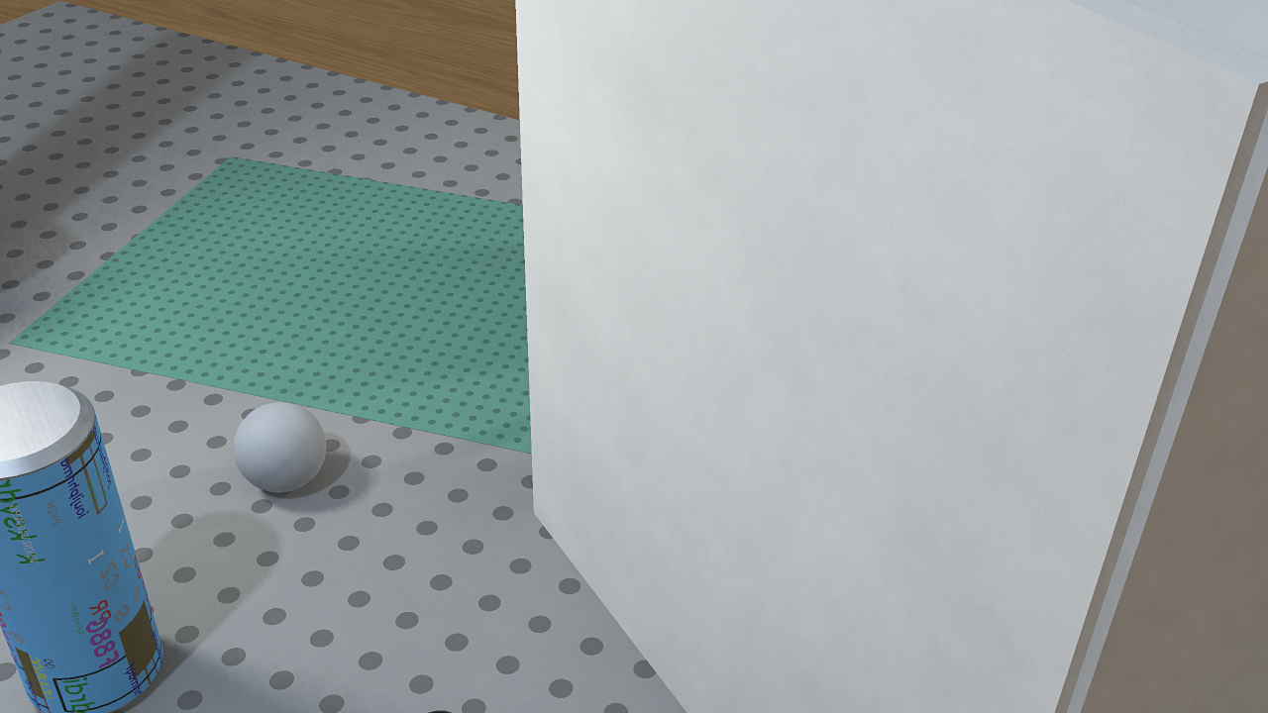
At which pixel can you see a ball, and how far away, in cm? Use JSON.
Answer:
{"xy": [279, 447], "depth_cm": 59.8}

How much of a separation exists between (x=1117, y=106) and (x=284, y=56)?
331.9 centimetres

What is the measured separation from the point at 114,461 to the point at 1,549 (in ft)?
0.62

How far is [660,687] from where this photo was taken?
0.53 metres

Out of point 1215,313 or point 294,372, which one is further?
point 294,372

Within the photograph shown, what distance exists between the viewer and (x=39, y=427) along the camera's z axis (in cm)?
45.1

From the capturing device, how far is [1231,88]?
22.6cm

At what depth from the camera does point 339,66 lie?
3.29 meters

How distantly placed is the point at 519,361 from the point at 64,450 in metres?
0.30

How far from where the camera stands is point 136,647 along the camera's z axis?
509 mm

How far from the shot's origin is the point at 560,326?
0.52m

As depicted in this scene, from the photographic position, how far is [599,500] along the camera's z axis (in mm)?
538

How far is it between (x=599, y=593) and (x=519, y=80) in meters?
0.23

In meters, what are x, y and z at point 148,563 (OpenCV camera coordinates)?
(-0.218, 0.093, 0.584)

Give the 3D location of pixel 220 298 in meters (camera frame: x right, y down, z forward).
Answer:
(-0.241, -0.034, 0.757)

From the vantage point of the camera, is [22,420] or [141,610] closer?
[22,420]

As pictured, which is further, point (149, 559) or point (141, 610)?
point (149, 559)

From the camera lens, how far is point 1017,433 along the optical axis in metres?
0.30
